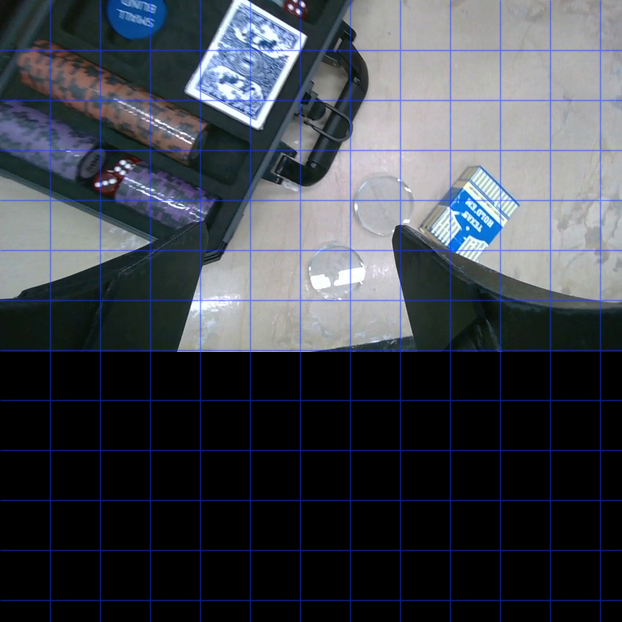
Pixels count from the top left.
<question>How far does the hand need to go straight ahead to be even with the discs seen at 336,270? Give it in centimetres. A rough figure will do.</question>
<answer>7 centimetres</answer>
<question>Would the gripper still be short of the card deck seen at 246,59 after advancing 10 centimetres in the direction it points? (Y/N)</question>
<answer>Y</answer>
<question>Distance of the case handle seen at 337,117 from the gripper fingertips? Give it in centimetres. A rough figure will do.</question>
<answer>18 centimetres</answer>
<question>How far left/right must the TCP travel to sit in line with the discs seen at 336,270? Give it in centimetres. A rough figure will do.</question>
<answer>3 centimetres to the right</answer>
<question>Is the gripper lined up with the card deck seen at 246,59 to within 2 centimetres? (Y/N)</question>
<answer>N</answer>
